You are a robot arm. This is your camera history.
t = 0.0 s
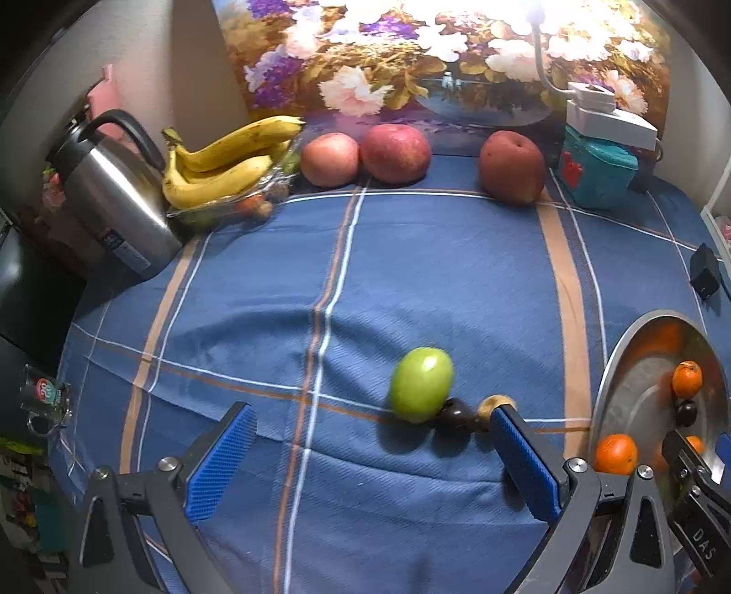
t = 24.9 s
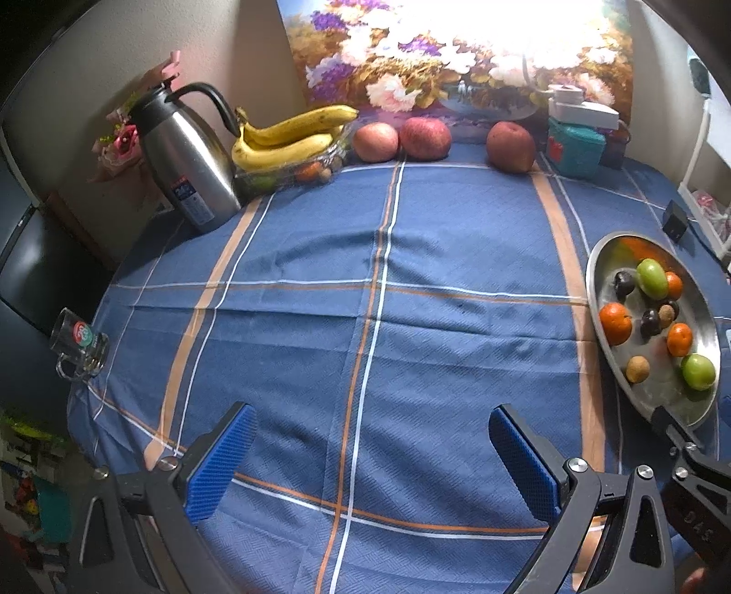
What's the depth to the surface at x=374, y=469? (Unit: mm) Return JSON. {"estimate_mm": 199}
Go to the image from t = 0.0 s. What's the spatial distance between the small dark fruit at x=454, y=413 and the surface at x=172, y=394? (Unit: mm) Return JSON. {"estimate_mm": 268}
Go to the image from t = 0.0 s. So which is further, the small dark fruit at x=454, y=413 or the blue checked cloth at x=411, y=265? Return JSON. {"estimate": "blue checked cloth"}
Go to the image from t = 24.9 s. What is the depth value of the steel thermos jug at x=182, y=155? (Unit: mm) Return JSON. {"estimate_mm": 298}
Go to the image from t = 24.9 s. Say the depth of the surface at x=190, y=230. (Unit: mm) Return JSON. {"estimate_mm": 432}
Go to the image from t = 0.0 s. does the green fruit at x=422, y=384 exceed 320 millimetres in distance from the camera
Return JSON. {"estimate": false}
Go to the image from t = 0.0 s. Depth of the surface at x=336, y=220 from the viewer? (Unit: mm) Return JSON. {"estimate_mm": 284}
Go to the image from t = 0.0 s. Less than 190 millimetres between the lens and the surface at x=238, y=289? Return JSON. {"estimate": false}
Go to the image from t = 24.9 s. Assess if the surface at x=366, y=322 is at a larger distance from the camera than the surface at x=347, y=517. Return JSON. {"estimate": true}
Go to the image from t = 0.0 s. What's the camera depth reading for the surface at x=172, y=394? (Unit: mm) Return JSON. {"estimate_mm": 232}
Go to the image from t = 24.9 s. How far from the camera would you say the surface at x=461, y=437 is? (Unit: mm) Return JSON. {"estimate_mm": 199}
